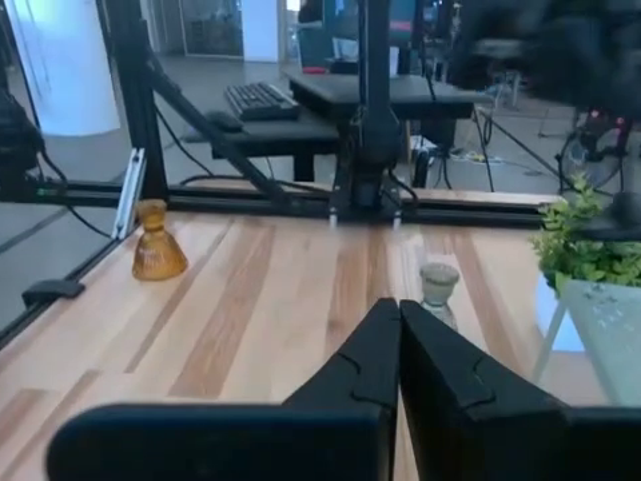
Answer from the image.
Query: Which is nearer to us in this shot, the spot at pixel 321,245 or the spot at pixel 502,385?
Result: The spot at pixel 502,385
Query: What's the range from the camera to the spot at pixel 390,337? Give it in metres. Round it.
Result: 0.08 meters
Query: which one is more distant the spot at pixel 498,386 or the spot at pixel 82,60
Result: The spot at pixel 82,60
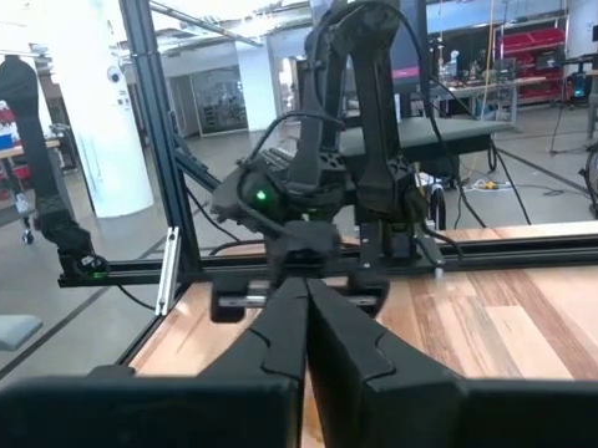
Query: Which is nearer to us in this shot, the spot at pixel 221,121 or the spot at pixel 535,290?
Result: The spot at pixel 535,290
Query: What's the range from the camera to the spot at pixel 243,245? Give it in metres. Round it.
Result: 0.83 meters
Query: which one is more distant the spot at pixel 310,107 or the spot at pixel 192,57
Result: The spot at pixel 192,57
